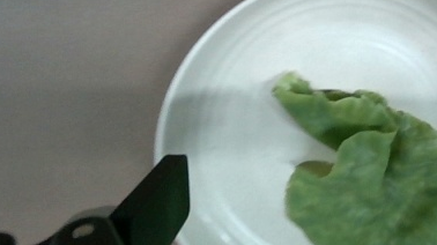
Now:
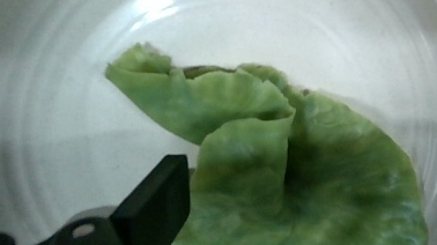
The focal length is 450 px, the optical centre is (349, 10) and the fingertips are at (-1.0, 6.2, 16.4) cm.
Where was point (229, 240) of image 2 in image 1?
[339, 213]
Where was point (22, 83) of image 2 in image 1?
[208, 94]
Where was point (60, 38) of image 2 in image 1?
[237, 63]
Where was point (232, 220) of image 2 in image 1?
[344, 199]
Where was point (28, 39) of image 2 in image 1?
[217, 64]
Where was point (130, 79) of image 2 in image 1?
[290, 98]
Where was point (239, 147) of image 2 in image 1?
[362, 151]
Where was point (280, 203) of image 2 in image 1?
[379, 190]
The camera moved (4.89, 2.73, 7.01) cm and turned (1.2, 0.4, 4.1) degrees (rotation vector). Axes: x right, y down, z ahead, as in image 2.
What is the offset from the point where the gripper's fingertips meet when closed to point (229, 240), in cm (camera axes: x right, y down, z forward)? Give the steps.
Match in image 1: (339, 213)
Lens distortion: small
Corrected for the turn = (339, 213) rotated by (-1.2, -0.4, -4.1) degrees = (351, 225)
Shift in x = 351 - 229 = 122 px
Pixels from centre = 351 - 349 = 2 px
Depth = (focal length * move right - pixels from centre * move ahead) / shift = (450 * 4.89 - 2 * 7.01) / 122 = (2200.5 - 14.02) / 122 = 2186.48 / 122 = 17.9 cm
Right of the camera = (x - centre x) * depth / focal length = (229 - 349) * 17.9 / 450 = -4.8 cm
Down from the camera = (y - centre y) * depth / focal length = (240 - 10) * 17.9 / 450 = 9.1 cm
From the fingertips = (right, down, depth) - fingertips = (-4.8, 9.1, 17.9) - (-1.0, 6.2, 16.4) = (-3.8, 2.9, 1.5) cm
Between the fingers? no
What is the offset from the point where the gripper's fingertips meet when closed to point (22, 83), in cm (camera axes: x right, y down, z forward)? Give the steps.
Match in image 1: (208, 94)
Lens distortion: small
Corrected for the turn = (208, 94) rotated by (-1.2, -0.4, -4.1) degrees = (211, 114)
Shift in x = 211 - 22 = 189 px
Pixels from centre = 211 - 349 = -138 px
Depth = (focal length * move right - pixels from centre * move ahead) / shift = (450 * 4.89 - (-138) * 7.01) / 189 = (2200.5 - (-967.38)) / 189 = 3167.88 / 189 = 16.8 cm
Right of the camera ~ -12.4 cm
Down from the camera ~ 2.8 cm
From the fingertips = (right, down, depth) - fingertips = (-12.4, 2.8, 16.8) - (-1.0, 6.2, 16.4) = (-11.4, -3.4, 0.4) cm
Between the fingers? no
